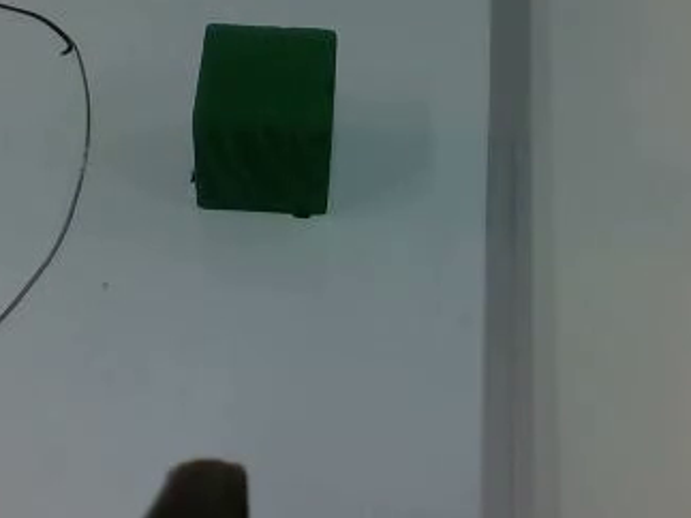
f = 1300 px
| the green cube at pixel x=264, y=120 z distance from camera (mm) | 445 |
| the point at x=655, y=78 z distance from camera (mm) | 540 |
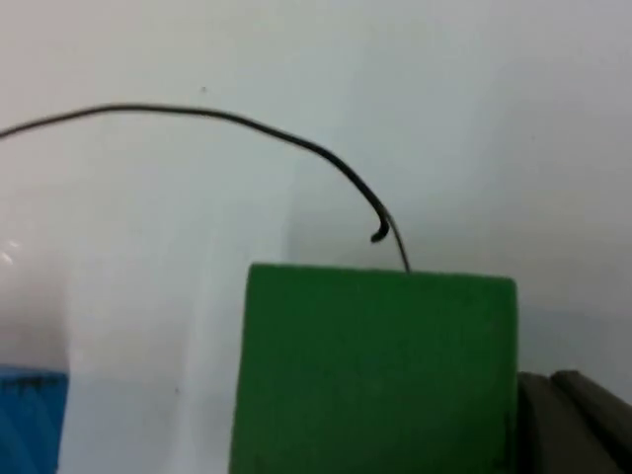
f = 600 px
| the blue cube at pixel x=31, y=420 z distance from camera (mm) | 156 |
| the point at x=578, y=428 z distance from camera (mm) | 94 |
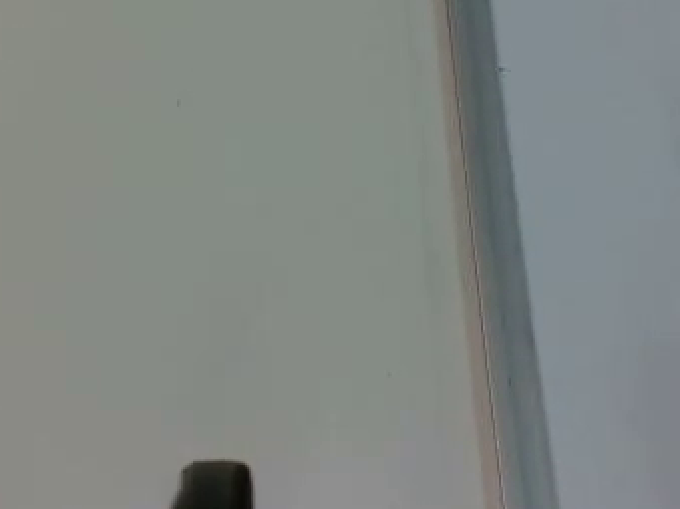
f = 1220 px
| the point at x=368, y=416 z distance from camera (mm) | 428 |
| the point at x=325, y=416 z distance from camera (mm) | 427 |
